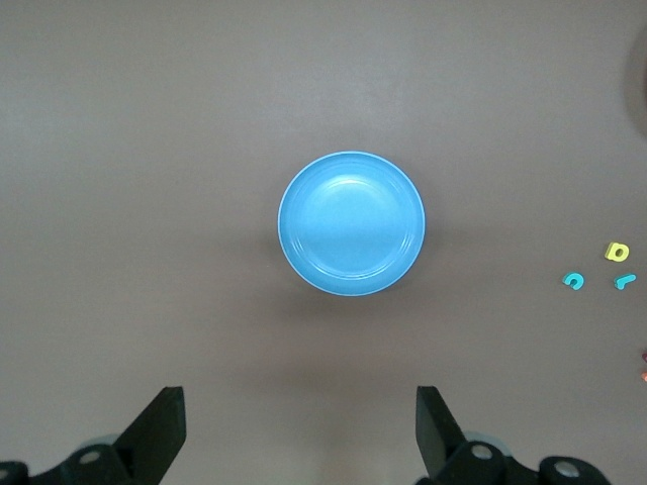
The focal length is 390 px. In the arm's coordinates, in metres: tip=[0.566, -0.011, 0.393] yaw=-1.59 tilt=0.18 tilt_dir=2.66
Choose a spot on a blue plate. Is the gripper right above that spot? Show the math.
Blue plate: pixel (351, 212)
Where the gripper would land: (342, 221)
Offset right in the image ≈ 0.013 m
Offset up in the image ≈ 0.011 m
Image right, in the arm's axes = (cos(yaw), sin(yaw)) = (cos(-1.59), sin(-1.59)) = (-0.019, -1.000)
Image up, in the arm's axes = (-sin(yaw), cos(yaw)) = (1.000, -0.019)
Move = offset right * image right + offset up * image up = 0.013 * (-0.019, -1.000) + 0.011 * (1.000, -0.019) = (0.011, -0.013) m
Target = tip + move = (0.566, -0.011) + (0.011, -0.013) = (0.577, -0.024) m
Length of the move = sqrt(0.011^2 + (-0.013)^2) = 0.017 m
Lined up (within 0.02 m)? 0.017 < 0.02, so yes
